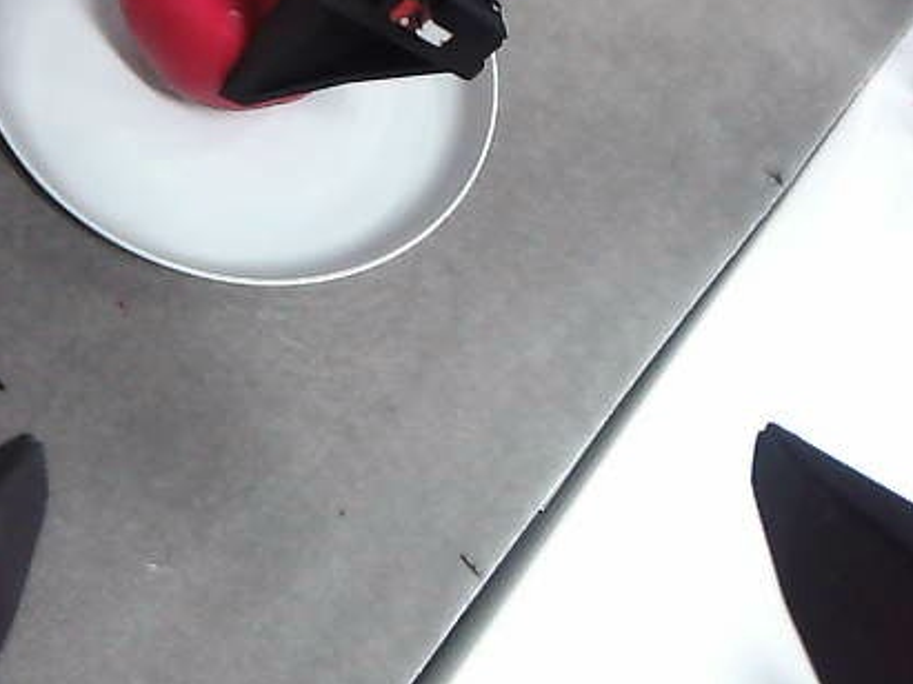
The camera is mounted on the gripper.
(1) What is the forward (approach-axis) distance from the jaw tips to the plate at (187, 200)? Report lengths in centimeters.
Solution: approximately 21.8 cm
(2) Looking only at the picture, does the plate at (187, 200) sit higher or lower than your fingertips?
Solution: higher
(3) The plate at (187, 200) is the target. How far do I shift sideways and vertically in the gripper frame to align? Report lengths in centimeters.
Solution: 7.4 cm to the left; 4.5 cm down
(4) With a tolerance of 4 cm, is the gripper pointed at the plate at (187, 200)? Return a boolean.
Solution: false
